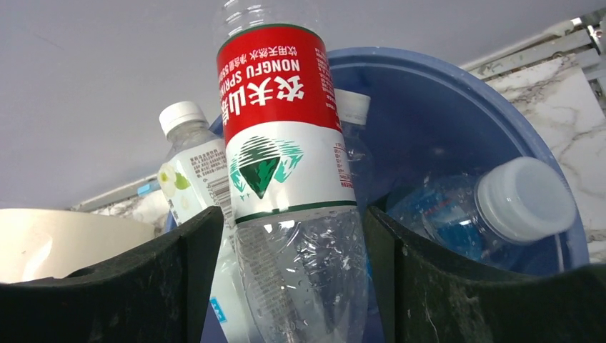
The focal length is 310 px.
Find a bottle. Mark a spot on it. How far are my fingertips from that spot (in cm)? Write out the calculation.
Where the fingertips would meet: pixel (291, 212), depth ≈ 14.9 cm
Bottle: pixel (299, 237), depth ≈ 13.7 cm
Forward = object depth - fingertip depth = 13.7 - 14.9 = -1.2 cm
Right of the fingertips ≈ 0.4 cm
Down from the fingertips ≈ 1.0 cm
Straight-line distance = sqrt(forward^2 + right^2 + down^2) = sqrt((-1.2)^2 + 0.4^2 + 1.0^2) = 1.6 cm
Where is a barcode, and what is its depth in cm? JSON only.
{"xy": [219, 185], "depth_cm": 18.3}
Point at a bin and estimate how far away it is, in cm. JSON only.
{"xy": [446, 128], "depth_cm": 19.9}
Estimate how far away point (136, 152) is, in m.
0.582
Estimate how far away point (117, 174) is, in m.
0.671
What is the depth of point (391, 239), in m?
0.102
